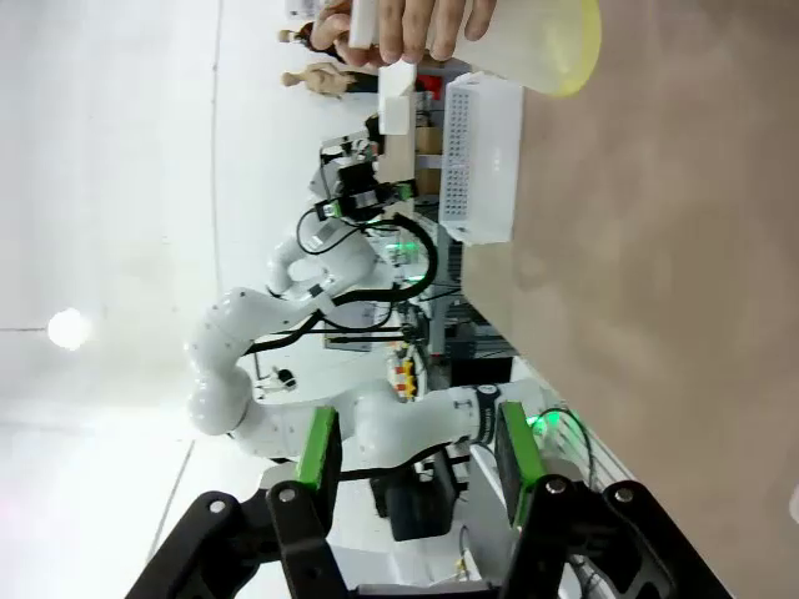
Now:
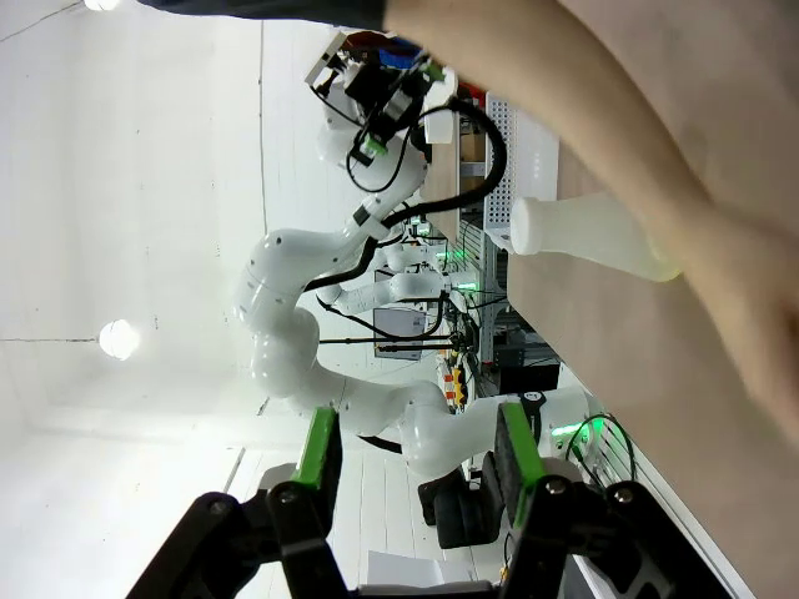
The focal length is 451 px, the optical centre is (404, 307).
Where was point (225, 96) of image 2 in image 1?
[180, 82]
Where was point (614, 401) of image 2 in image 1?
[574, 395]
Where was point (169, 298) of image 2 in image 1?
[118, 287]
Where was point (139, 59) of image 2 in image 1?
[96, 42]
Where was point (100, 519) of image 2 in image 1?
[53, 515]
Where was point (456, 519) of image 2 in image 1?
[408, 511]
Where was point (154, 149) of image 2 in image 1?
[107, 134]
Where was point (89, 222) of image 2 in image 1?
[40, 209]
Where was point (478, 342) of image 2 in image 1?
[429, 334]
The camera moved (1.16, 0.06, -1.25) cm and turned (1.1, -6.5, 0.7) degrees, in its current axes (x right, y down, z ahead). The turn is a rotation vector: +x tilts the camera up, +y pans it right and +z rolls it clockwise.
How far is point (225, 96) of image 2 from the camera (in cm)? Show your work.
Match in image 1: (180, 82)
Lens distortion: too large to triangulate
Estimated depth: about 354.3 cm
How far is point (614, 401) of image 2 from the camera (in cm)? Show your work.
Match in image 1: (574, 395)
Lens distortion: too large to triangulate
Estimated depth: about 53.1 cm
